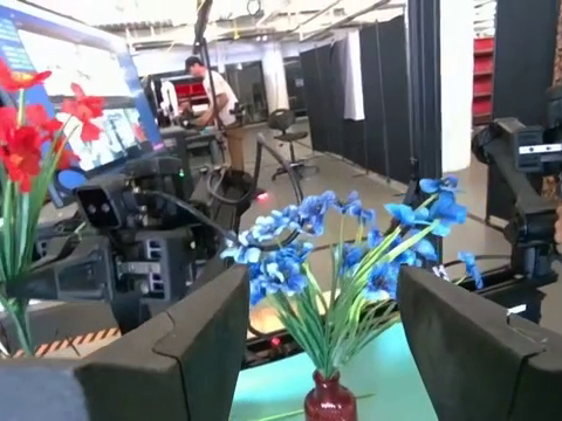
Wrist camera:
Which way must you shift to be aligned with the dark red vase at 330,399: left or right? right
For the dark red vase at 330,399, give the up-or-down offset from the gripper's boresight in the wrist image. 26.9 cm down
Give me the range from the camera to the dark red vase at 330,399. 40.4 cm
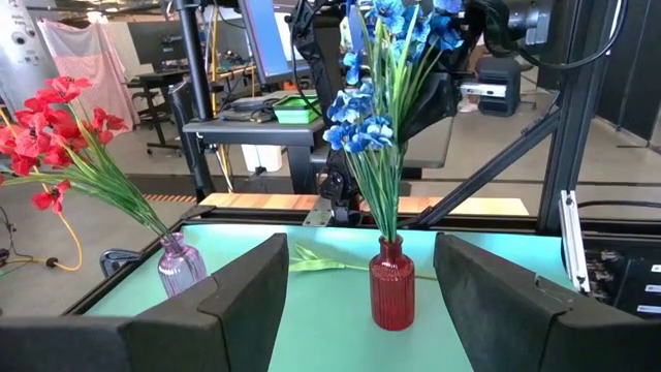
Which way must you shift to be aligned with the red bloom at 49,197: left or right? left
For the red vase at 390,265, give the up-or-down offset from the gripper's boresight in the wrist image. 17.7 cm down
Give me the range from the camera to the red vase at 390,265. 41.9 cm
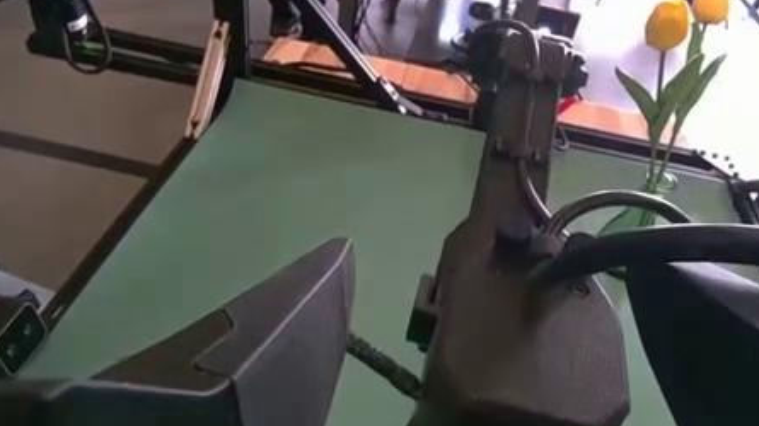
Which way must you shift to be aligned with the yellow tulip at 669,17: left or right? right
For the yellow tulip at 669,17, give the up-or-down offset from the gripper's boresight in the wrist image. 1.7 cm up
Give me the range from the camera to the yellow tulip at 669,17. 43.0 cm
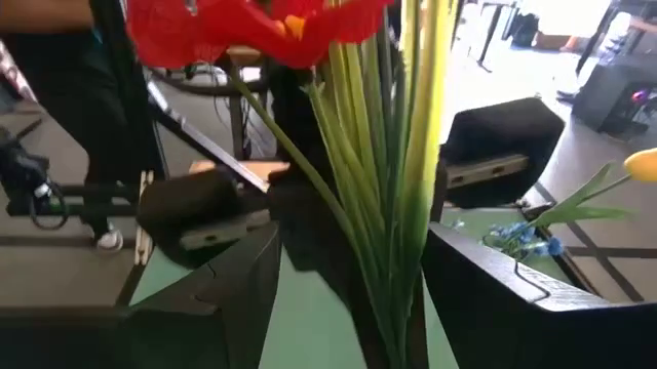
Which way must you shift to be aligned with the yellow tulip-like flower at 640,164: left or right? right
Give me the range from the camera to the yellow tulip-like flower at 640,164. 35.3 cm
